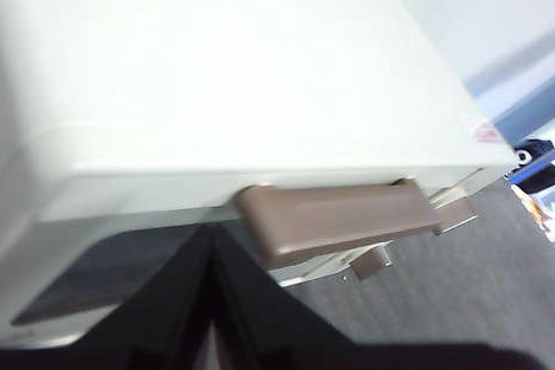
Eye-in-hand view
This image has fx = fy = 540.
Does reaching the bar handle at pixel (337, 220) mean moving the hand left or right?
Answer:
right
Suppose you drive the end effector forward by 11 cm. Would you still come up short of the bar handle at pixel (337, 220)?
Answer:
no
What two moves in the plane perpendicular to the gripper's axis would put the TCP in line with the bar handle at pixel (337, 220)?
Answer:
right: 4.9 cm, then down: 3.5 cm
